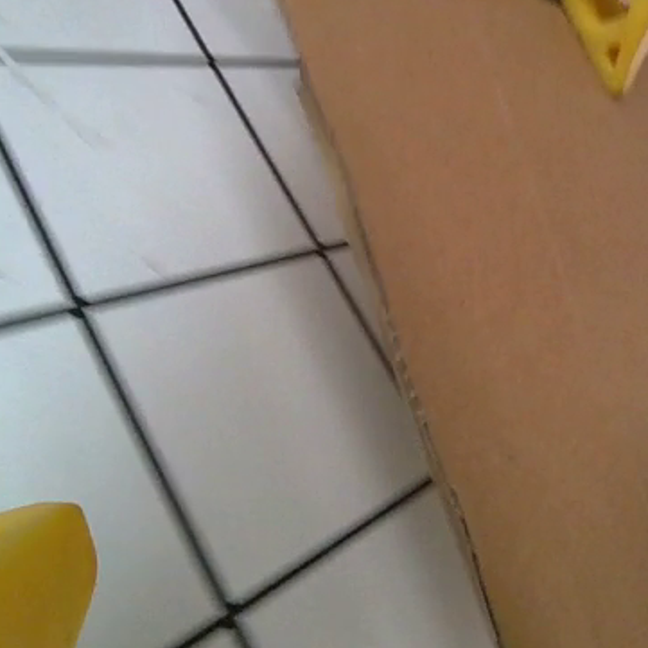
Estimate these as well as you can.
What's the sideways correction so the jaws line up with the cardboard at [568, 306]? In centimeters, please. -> 2.7 centimeters to the right, more or less.
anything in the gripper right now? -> nothing visible
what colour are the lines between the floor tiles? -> dark, nearly black
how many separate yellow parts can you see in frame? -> two
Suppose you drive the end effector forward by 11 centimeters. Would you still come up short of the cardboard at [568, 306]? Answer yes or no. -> No
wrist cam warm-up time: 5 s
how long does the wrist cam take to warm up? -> The wrist cam takes 5 s to warm up.
